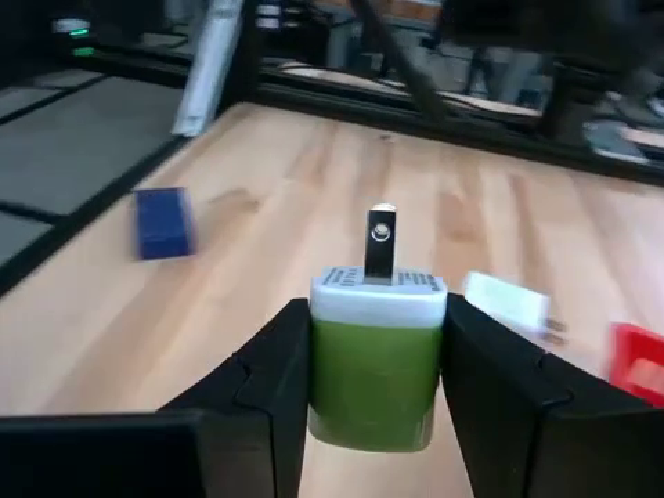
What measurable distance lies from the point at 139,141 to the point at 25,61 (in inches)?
9.94

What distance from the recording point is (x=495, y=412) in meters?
0.072

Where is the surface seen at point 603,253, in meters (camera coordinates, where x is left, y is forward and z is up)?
(-0.220, 0.358, -0.004)

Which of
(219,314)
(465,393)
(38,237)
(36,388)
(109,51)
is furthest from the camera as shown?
(109,51)

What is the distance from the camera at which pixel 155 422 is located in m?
0.036

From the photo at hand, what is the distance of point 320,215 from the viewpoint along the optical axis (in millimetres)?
352

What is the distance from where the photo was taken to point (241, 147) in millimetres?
428

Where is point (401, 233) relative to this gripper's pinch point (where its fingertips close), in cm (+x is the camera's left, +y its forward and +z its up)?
(-4.1, 23.7, 3.0)

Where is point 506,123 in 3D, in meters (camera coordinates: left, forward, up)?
(-0.200, 0.507, 0.143)

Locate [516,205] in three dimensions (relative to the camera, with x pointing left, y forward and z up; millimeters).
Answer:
(-168, 405, 40)

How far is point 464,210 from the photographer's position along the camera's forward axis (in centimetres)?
38.6

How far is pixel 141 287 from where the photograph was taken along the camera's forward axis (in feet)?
0.875

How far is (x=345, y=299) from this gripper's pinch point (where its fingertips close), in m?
0.022

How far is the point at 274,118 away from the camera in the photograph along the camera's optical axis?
493 millimetres

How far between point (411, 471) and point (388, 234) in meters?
0.144

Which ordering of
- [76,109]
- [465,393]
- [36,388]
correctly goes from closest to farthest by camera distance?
[465,393], [36,388], [76,109]

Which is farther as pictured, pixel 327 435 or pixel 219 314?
pixel 219 314

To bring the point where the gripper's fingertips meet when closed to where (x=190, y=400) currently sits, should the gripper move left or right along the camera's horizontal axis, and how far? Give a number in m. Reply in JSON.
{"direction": "left", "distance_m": 0.032}

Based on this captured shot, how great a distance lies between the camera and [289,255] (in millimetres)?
308

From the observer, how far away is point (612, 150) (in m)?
0.482

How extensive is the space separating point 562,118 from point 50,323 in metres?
0.482

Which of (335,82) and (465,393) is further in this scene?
(335,82)

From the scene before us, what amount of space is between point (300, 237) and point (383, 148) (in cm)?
18.7

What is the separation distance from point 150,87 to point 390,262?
1.737 ft

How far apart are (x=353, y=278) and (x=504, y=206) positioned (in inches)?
13.37

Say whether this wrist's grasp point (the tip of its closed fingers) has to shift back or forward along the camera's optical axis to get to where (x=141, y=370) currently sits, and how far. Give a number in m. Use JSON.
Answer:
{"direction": "forward", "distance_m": 0.113}

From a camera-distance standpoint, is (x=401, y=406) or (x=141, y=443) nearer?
(x=141, y=443)
